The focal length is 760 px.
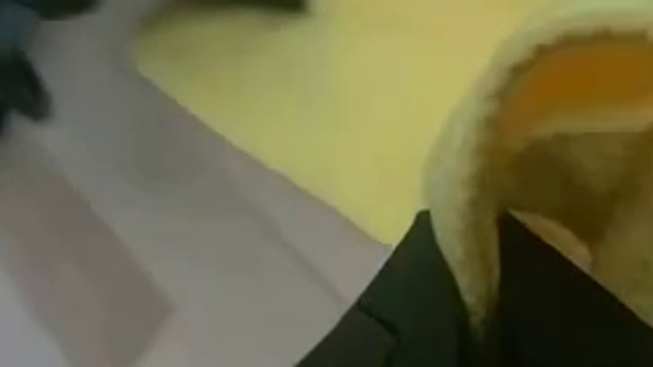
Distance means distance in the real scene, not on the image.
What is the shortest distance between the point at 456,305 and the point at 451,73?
5.87 inches

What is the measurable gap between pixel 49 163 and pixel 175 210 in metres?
0.069

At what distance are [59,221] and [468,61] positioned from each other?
17.1cm

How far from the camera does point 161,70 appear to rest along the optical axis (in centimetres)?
27.6

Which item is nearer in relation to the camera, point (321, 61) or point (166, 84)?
point (321, 61)

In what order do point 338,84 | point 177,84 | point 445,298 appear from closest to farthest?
point 445,298 → point 338,84 → point 177,84

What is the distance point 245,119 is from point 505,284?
0.597 feet

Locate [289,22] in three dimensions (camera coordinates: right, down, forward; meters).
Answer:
(-0.012, -0.054, 0.250)

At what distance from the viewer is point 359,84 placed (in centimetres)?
23.3

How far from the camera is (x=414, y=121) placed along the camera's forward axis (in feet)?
0.725

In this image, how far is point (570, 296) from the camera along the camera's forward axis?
7.7 centimetres

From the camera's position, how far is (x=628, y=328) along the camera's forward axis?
0.227 feet

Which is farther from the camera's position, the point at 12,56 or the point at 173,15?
the point at 173,15

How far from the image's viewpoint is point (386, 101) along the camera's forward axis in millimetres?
227

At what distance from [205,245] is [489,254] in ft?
0.590

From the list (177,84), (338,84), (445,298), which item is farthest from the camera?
(177,84)

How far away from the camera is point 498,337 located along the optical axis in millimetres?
78

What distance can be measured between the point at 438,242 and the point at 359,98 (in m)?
0.144

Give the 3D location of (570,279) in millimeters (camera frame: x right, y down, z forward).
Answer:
(26, 10, 81)

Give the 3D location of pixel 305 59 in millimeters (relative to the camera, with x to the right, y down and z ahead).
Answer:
(-6, -41, 245)

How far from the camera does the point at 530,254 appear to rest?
0.087 meters

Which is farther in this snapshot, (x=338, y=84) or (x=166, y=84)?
(x=166, y=84)

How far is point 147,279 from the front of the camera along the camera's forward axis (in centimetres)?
26.9
